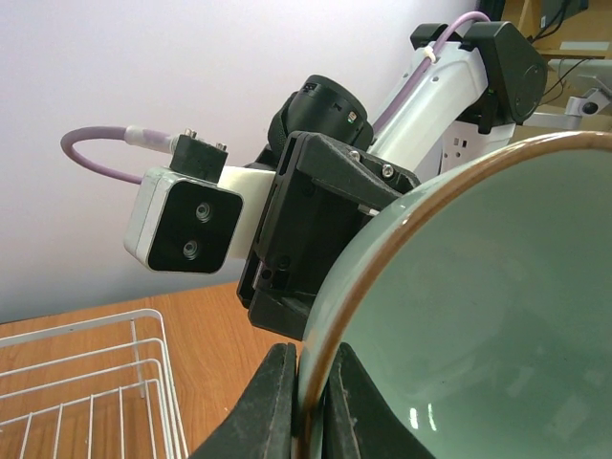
point (66, 394) z-depth (cm) = 45.2
point (516, 277) distance to camera (cm) = 13.0
point (401, 284) depth (cm) = 12.2
point (341, 408) compared to point (16, 323), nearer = point (341, 408)
line length point (256, 171) to point (516, 277) (cm) = 12.4
point (138, 227) distance to camera (cm) = 15.8
